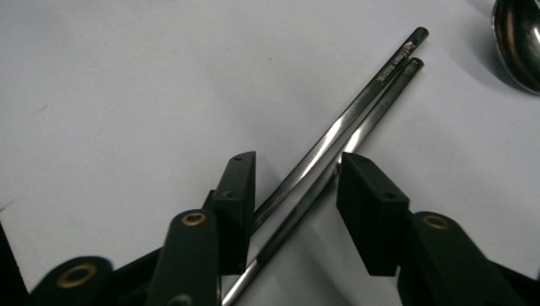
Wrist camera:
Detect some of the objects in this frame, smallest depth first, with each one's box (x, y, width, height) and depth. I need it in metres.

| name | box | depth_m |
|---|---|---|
| metal chopstick | [223, 59, 200, 247] | 0.128 |
| metal chopstick | [252, 27, 177, 205] | 0.130 |

